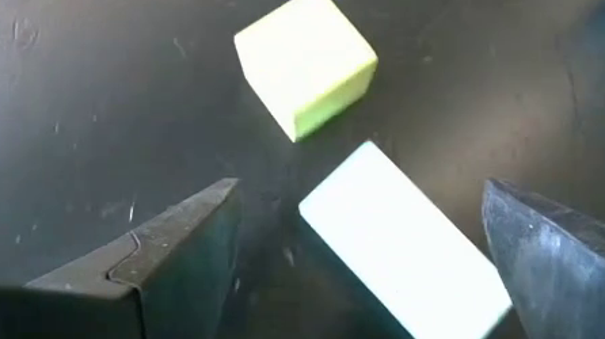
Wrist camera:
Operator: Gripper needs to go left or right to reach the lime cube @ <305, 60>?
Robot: Left, judging by the image.
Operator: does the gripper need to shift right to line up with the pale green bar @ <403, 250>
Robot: yes
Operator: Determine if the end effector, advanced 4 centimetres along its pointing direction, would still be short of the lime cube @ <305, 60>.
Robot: no
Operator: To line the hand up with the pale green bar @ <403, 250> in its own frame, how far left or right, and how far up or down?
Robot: Move 1.1 centimetres to the right and 2.0 centimetres down.
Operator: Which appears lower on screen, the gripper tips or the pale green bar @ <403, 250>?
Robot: In the photo, the pale green bar @ <403, 250> appears lower than the gripper tips.
